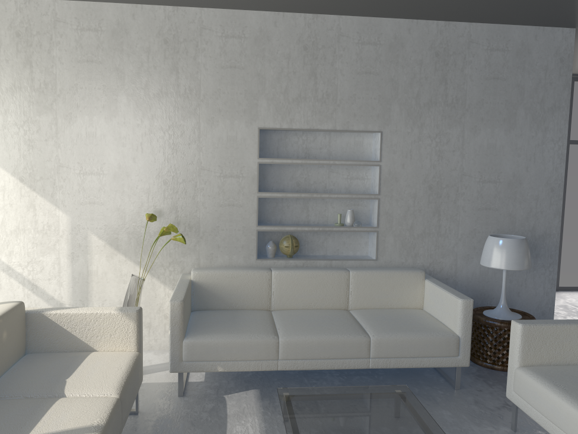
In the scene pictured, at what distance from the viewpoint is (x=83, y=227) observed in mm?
3794

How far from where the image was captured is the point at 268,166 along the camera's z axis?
4.11m

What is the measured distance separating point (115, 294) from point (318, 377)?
5.23ft

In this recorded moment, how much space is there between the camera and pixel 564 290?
624 cm

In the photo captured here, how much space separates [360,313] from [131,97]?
2.23 m

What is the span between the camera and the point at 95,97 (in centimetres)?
371

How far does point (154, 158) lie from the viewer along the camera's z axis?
12.5 feet

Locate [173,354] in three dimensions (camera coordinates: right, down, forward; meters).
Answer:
(-0.68, 0.81, 3.12)

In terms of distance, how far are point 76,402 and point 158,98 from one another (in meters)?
2.24

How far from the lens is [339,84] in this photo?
12.8 feet

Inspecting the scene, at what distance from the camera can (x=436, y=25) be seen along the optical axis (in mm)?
3939

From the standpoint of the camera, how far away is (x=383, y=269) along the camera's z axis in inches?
152

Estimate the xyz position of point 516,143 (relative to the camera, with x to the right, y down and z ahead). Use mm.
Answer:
(1771, -567, 4102)

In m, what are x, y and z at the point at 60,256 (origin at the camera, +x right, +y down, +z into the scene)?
(-1.65, 0.29, 3.79)

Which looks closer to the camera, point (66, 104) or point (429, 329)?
point (429, 329)

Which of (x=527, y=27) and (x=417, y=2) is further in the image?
(x=527, y=27)

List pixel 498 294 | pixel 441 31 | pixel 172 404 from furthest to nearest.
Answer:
pixel 498 294
pixel 441 31
pixel 172 404

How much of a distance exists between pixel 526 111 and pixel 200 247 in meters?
2.72

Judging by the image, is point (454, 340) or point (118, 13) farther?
point (118, 13)

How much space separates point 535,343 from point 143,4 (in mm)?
3303

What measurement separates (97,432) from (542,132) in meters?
3.74

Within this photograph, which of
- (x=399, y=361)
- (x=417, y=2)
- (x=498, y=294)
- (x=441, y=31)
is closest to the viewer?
(x=399, y=361)

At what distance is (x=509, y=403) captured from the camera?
125 inches
